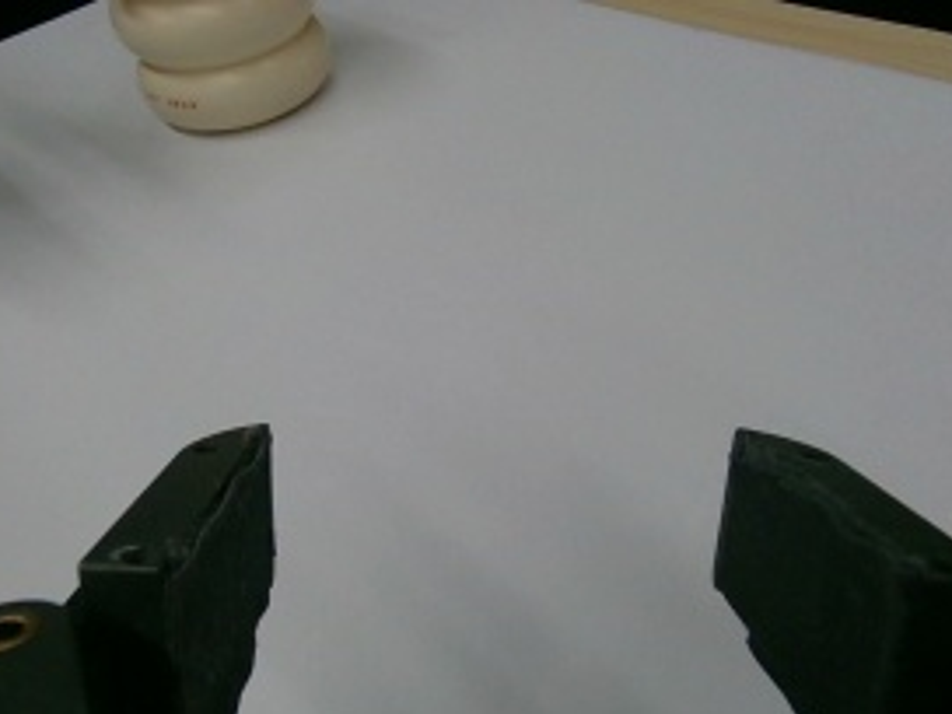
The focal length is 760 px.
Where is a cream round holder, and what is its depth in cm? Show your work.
Pixel: (236, 54)
Endpoints: (141, 66), (327, 66)
Apparent size = 327 - 141 = 186 px
True size ≈ 9.1 cm
Depth = focal length · true size / apparent size = 760 · 9.1 / 186 = 37.2 cm
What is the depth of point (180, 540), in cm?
7.2
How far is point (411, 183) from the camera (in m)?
0.335
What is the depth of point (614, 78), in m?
0.370
